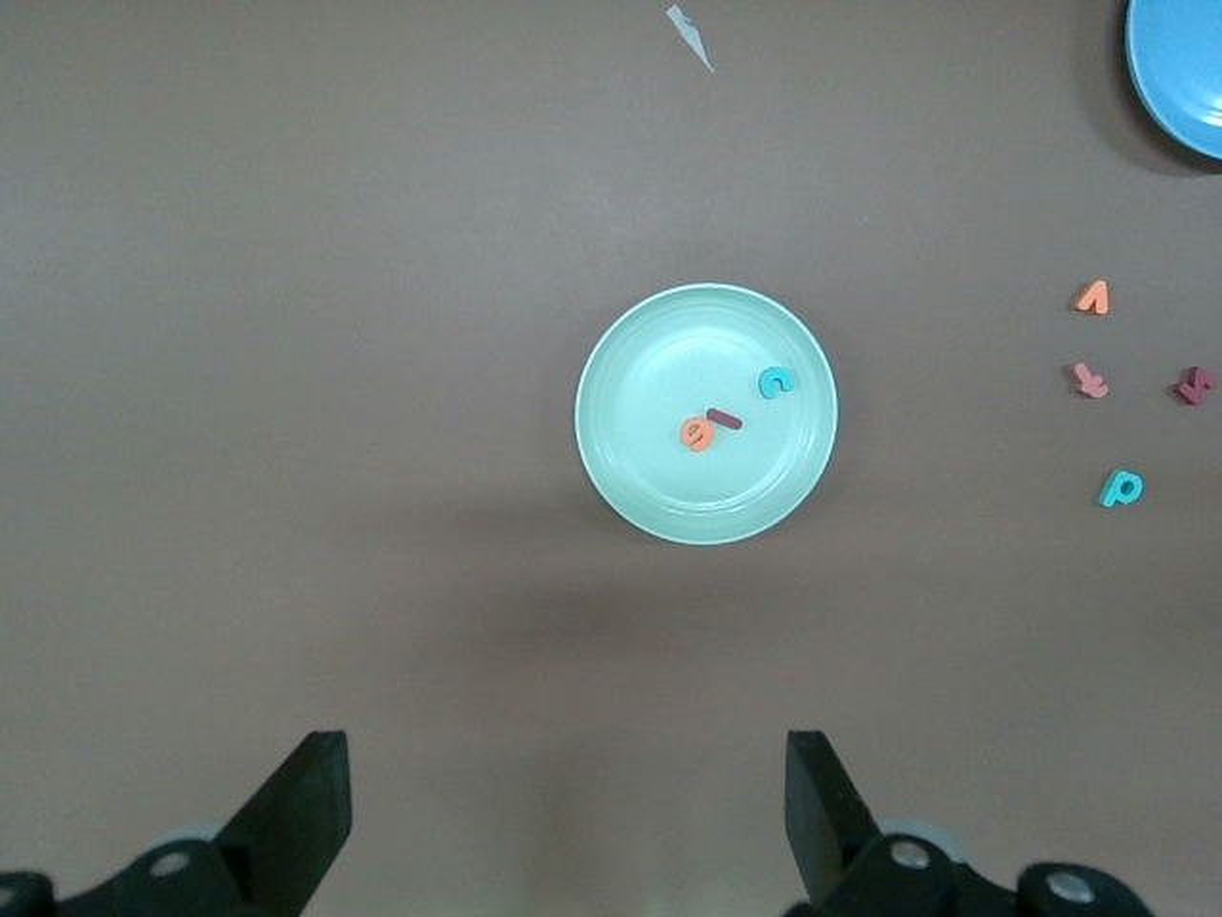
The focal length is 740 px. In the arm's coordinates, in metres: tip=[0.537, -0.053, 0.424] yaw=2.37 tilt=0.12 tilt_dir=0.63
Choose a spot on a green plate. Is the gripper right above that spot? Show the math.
Green plate: pixel (652, 371)
Spot straight below the gripper: (614, 435)
Gap right in the image ≈ 0.029 m
Gap up in the image ≈ 0.048 m
Image right, in the arm's axes = (cos(yaw), sin(yaw)) = (cos(2.37), sin(2.37)) = (-0.717, 0.697)
Image up, in the arm's axes = (-sin(yaw), cos(yaw)) = (-0.697, -0.717)
Move = gap right × image right + gap up × image up = 0.029 × (-0.717, 0.697) + 0.048 × (-0.697, -0.717) = (-0.054, -0.014) m
Target = tip + move = (0.537, -0.053) + (-0.054, -0.014) = (0.483, -0.067) m
Length of the move = √((-0.054)² + (-0.014)²) = 0.056 m
Lined up (within 0.02 m)? 0.056 ≥ 0.02, so no
